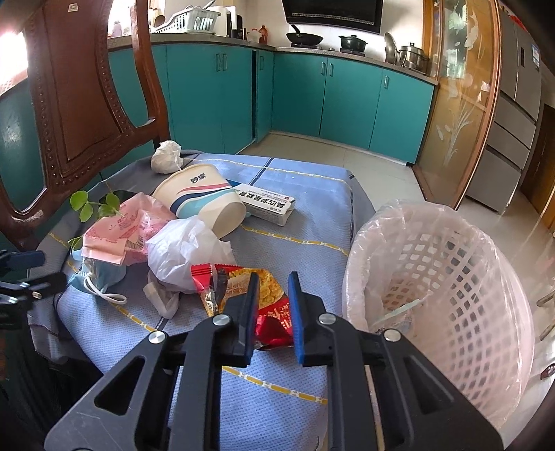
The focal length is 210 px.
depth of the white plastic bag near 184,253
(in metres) ~0.15 metres
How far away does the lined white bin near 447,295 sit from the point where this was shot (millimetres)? ~237 millimetres
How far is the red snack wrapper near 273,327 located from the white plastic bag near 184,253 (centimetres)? ~8 centimetres
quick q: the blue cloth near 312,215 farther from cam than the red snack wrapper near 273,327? Yes
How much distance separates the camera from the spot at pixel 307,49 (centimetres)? ~120 centimetres
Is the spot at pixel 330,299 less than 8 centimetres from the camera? No
